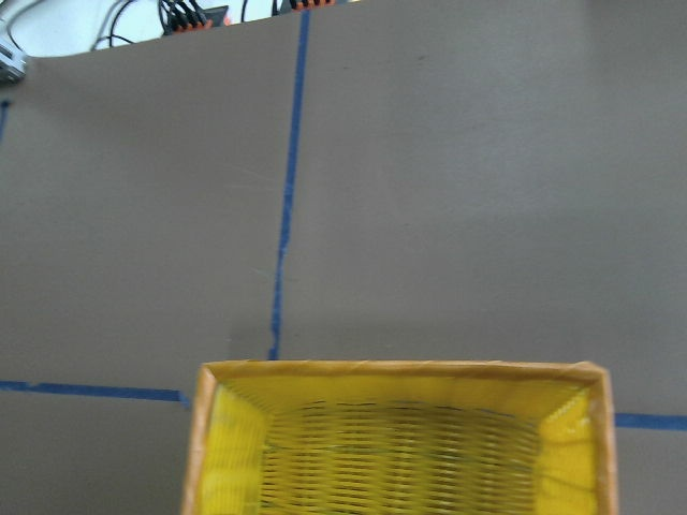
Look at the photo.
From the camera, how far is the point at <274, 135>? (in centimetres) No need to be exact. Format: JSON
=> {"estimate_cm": 51}
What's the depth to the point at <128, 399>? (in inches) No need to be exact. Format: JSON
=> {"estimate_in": 19}
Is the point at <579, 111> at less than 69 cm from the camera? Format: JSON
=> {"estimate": true}
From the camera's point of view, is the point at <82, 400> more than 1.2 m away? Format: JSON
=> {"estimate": false}
